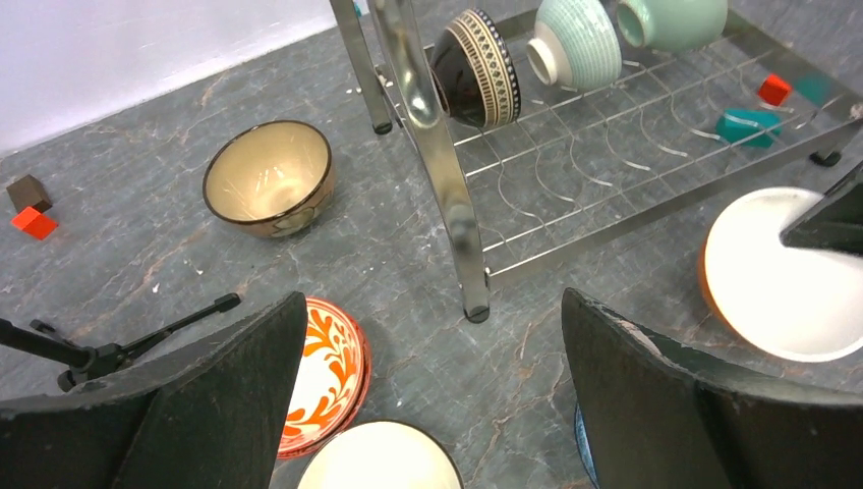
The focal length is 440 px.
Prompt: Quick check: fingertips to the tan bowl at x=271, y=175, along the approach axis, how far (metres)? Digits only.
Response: 0.281

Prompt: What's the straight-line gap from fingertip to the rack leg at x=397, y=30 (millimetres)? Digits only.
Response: 136

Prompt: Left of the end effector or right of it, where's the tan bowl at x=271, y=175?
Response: left

